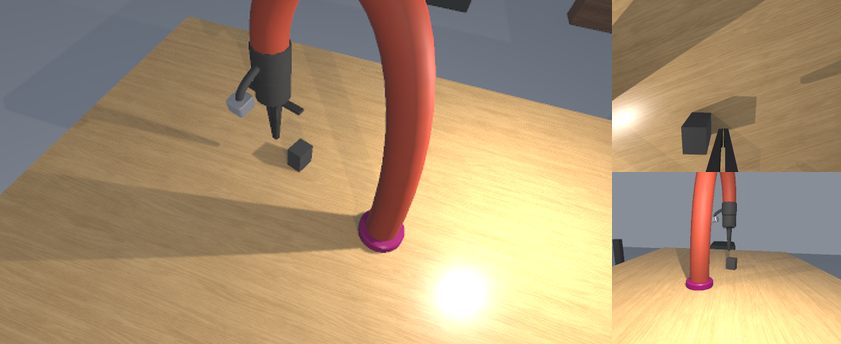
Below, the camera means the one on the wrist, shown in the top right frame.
When the spot at 662,145 and the block at 696,133 are compared by distance to the camera, the closer is the block at 696,133.
The estimated depth of the spot at 721,25 from the camera is 0.19 m.
Looking through the camera, the spot at 666,73 is about 0.21 m away.
